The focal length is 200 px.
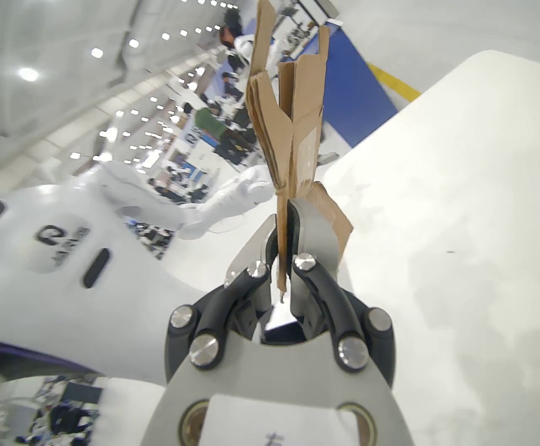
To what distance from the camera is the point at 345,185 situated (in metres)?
0.668

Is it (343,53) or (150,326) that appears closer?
(150,326)

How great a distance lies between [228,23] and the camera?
74.02 inches

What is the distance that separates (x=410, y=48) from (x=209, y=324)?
285.5 centimetres

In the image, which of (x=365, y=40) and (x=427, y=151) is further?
(x=365, y=40)

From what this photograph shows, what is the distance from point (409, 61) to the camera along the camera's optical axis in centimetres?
182.9

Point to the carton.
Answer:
(291, 139)

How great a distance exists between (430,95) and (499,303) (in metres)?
0.581

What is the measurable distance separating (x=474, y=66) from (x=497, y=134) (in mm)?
276

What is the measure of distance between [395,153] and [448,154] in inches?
5.32

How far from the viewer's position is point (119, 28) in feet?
13.224

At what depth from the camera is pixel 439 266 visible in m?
0.369

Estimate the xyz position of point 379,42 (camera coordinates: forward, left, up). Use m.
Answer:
(2.484, -1.312, 2.197)

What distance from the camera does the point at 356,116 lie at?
1491 mm

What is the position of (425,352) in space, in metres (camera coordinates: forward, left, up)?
(0.321, -0.246, -0.229)

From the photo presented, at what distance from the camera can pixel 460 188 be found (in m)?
0.405

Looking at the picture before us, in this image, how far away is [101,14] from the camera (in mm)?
3461

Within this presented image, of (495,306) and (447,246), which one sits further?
(447,246)
